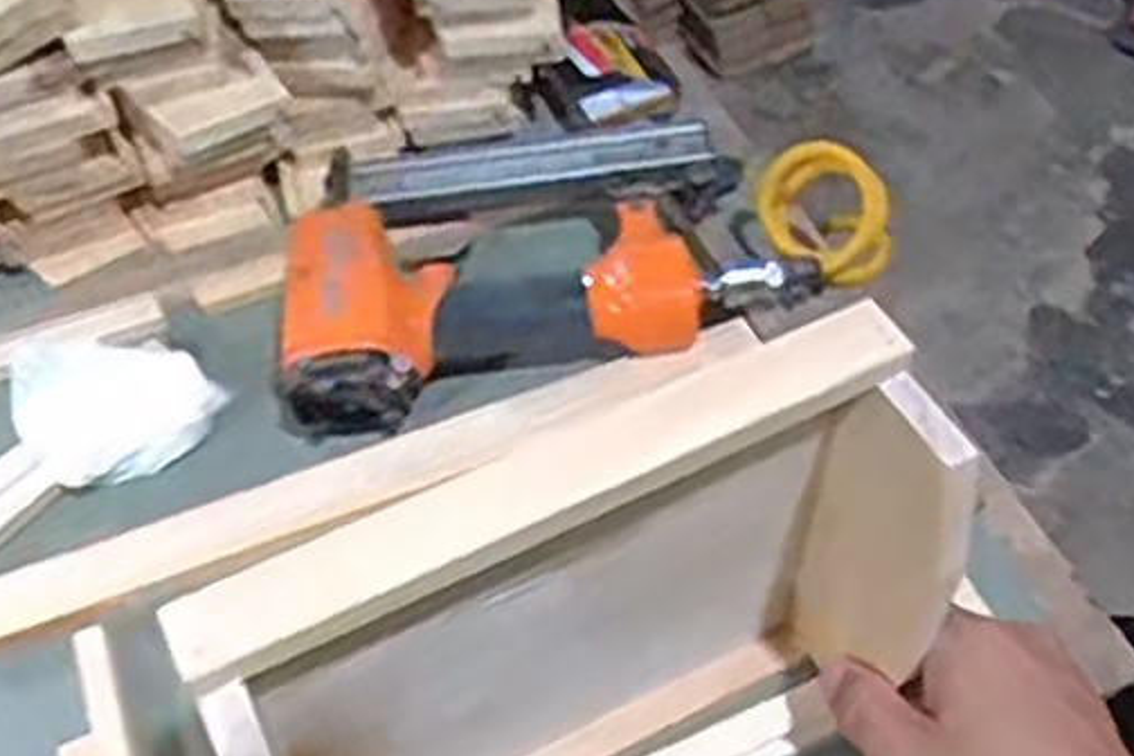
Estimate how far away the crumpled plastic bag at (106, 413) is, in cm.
60.6
